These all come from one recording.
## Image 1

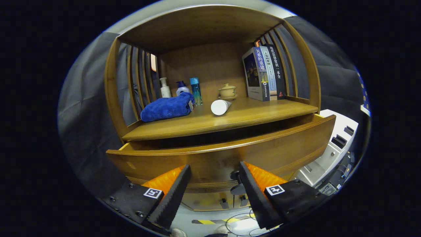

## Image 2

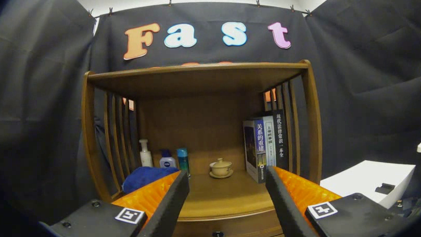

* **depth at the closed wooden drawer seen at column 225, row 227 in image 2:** 352 mm.
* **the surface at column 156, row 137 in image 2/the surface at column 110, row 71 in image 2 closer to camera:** The surface at column 156, row 137 in image 2.
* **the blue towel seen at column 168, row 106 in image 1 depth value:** 332 mm.
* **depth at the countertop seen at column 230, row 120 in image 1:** 244 mm.
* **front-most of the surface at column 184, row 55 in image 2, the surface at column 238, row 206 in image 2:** The surface at column 238, row 206 in image 2.
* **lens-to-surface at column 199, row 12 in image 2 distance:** 1266 mm.
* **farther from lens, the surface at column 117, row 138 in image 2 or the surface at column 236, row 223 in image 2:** The surface at column 117, row 138 in image 2.
